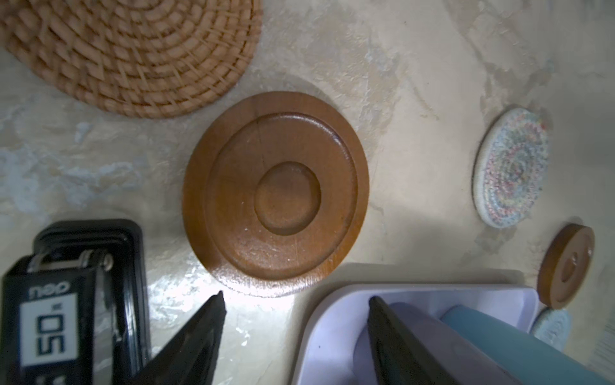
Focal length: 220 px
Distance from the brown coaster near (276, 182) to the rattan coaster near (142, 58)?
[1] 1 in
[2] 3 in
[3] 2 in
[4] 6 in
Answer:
2
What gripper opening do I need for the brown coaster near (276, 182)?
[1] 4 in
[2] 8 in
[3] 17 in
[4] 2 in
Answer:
1
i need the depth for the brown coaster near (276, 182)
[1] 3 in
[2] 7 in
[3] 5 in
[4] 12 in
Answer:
3
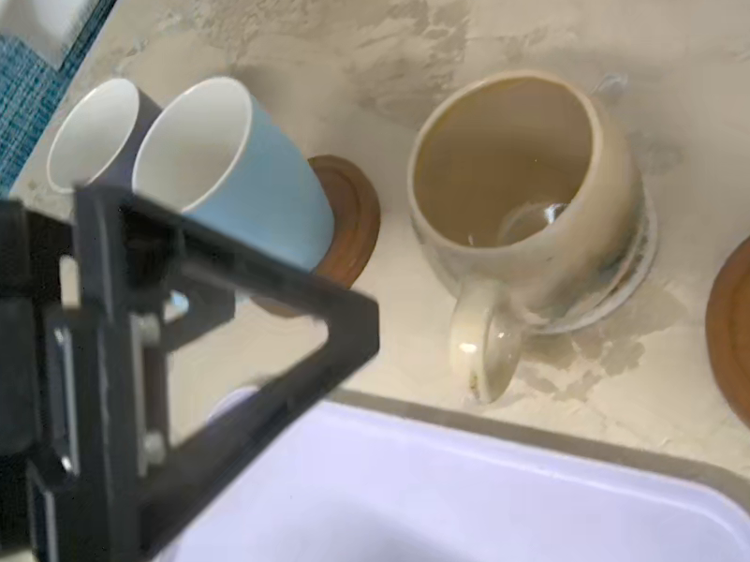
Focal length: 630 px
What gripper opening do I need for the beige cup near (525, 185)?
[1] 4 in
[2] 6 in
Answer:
1
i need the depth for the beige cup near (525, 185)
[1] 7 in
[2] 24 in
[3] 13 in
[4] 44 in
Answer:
3
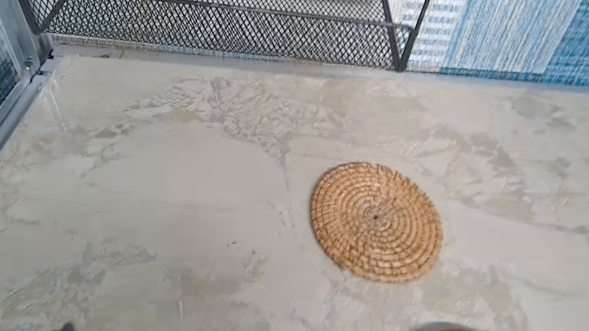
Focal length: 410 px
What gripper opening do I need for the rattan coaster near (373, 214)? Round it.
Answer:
4 in
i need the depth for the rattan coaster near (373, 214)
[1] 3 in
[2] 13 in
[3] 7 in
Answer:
2
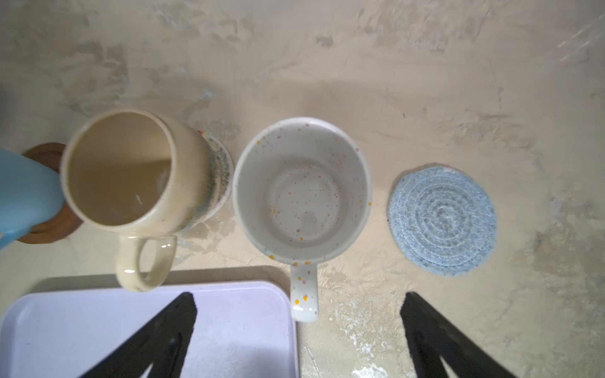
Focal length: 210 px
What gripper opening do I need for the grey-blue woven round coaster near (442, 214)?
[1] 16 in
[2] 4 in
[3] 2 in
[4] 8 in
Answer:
2
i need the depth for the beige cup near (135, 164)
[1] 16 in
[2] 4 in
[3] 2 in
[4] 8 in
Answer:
4
